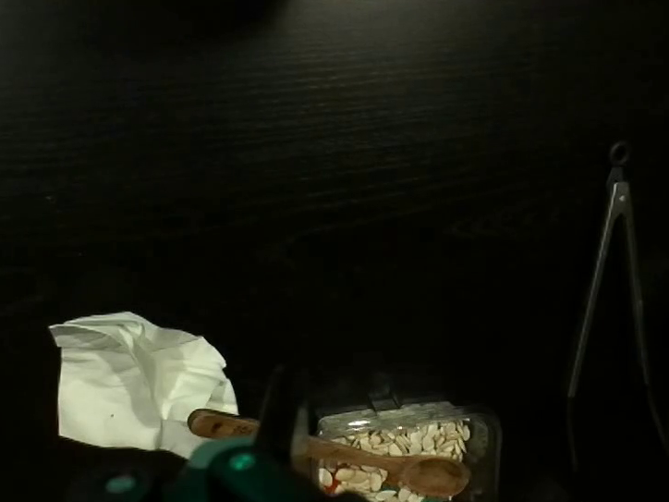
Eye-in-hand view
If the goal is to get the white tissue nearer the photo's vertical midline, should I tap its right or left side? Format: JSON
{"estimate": "left"}

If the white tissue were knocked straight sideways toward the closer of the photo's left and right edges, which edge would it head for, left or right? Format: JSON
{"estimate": "left"}

